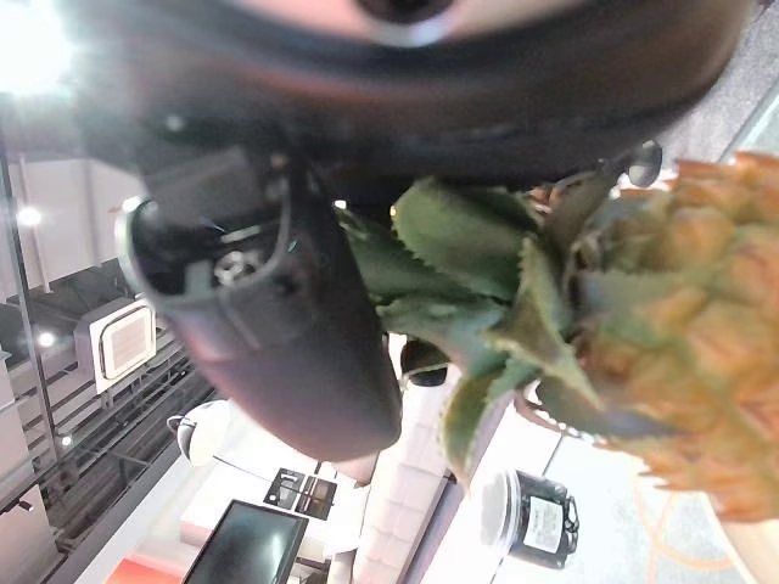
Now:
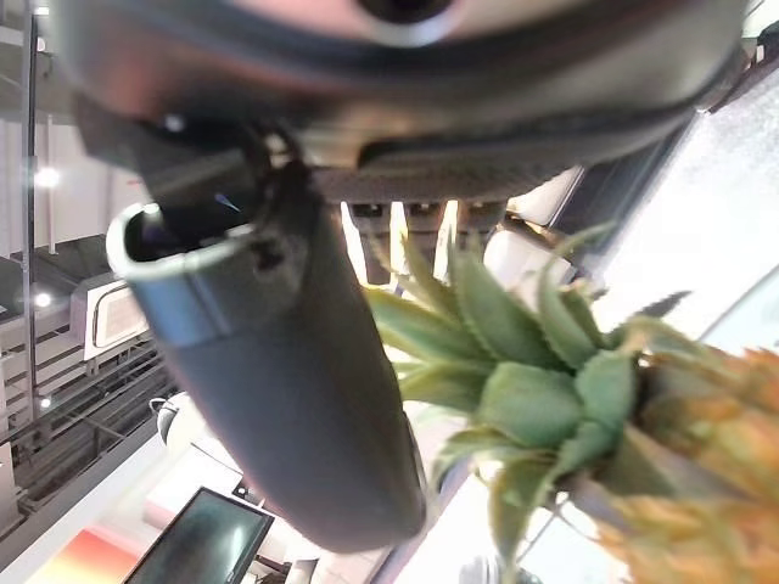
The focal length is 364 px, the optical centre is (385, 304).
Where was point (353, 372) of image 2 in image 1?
on the gripper
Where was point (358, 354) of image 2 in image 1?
on the gripper
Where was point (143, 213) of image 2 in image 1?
on the gripper
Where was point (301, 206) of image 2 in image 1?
on the gripper
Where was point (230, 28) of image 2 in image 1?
on the gripper
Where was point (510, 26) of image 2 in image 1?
on the gripper
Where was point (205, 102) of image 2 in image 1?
on the gripper
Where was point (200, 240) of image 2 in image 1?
on the gripper
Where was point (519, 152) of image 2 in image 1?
on the gripper
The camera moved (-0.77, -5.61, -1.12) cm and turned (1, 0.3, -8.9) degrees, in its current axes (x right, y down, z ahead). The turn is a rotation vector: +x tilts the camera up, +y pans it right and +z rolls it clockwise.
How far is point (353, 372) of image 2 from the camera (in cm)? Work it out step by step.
Match in image 1: it moves with the camera, so can't triangulate
Estimated depth ≈ 6.5 cm
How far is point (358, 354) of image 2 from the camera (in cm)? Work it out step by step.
Match in image 1: it moves with the camera, so can't triangulate
Estimated depth ≈ 6.5 cm
